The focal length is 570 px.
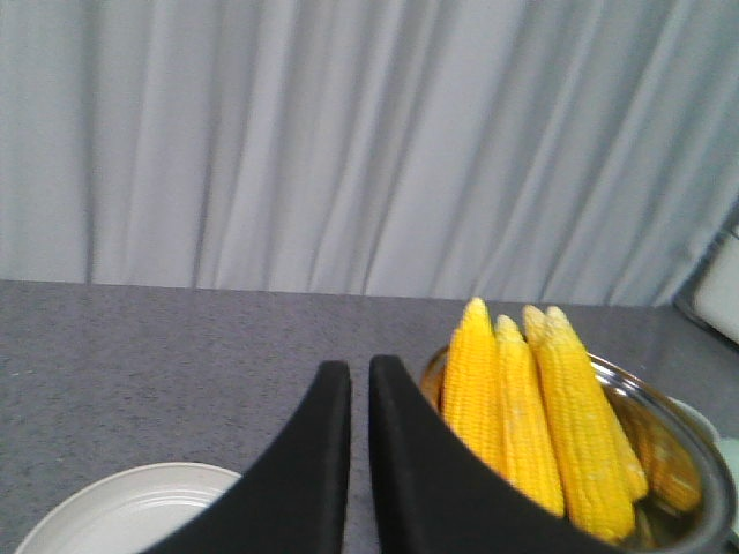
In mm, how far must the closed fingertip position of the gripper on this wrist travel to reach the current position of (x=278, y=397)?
509

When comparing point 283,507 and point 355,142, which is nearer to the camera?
point 283,507

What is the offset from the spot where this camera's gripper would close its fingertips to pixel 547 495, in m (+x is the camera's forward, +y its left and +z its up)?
(0.300, -0.140, -0.147)

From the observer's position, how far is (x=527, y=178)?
0.81m

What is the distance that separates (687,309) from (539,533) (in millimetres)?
1071

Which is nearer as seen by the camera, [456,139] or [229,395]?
[229,395]

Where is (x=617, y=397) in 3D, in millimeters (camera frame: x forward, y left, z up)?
(511, -232, -128)

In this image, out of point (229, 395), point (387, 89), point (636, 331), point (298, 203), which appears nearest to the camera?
point (229, 395)

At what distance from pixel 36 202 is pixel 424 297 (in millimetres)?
535

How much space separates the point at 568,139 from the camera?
0.81 m

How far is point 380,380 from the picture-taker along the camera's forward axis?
0.10 m

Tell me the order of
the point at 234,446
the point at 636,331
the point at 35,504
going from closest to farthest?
the point at 35,504 < the point at 234,446 < the point at 636,331

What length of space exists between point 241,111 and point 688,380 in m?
0.71

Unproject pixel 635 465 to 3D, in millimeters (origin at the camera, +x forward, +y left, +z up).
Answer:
(468, -227, -173)

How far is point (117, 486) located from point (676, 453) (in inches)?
17.19

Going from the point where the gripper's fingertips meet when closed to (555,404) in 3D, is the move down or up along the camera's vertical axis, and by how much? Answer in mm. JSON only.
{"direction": "down", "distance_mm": 88}

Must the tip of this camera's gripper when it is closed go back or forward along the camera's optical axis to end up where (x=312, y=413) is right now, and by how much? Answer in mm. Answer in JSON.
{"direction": "back", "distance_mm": 29}

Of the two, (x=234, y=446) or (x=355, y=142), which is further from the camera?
(x=355, y=142)

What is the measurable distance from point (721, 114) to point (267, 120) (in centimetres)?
65.6

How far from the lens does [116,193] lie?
0.70m

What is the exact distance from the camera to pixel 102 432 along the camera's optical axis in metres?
0.52

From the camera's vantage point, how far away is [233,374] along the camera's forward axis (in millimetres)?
627

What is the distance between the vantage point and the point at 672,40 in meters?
0.77

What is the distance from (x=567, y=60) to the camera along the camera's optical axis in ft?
2.46

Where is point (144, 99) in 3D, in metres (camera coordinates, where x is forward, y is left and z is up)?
(0.636, 0.234, 0.170)

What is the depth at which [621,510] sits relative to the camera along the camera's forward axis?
0.42 meters

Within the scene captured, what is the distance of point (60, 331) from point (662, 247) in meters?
0.89
